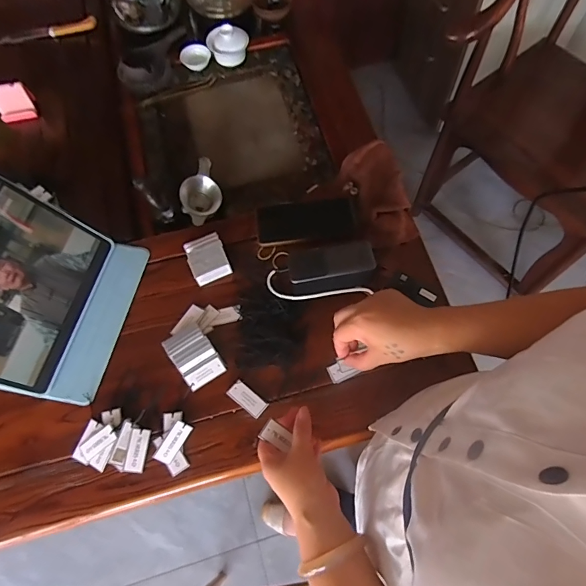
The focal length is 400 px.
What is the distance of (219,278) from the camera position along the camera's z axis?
26.39 inches

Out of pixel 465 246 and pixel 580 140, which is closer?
pixel 580 140

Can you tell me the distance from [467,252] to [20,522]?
140.1 centimetres

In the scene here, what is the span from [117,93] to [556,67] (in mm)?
1209

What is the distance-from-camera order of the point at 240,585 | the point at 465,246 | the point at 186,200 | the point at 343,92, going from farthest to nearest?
the point at 465,246, the point at 240,585, the point at 343,92, the point at 186,200

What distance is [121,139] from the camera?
893 millimetres

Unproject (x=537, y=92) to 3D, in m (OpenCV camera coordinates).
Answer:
(0.726, -0.586, 1.199)

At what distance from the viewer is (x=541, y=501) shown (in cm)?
17.4

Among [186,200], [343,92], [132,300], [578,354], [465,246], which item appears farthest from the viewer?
[465,246]

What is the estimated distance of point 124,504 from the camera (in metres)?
0.536

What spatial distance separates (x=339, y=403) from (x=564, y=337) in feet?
1.233

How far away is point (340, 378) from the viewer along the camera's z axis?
1.886ft

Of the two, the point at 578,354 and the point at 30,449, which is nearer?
the point at 578,354

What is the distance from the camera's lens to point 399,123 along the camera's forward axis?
1.917 m

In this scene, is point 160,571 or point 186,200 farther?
point 160,571

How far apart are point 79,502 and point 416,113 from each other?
76.03 inches

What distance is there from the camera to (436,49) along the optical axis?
157.1 cm

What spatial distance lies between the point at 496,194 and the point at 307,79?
3.372 feet

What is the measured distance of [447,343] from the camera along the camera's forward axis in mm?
386

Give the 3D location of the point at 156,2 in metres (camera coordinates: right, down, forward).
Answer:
(-0.292, -0.623, 0.953)

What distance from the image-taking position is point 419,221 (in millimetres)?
1469

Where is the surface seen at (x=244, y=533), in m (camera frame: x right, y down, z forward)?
(-0.146, 0.746, 1.176)

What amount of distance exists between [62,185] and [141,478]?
1.887 feet
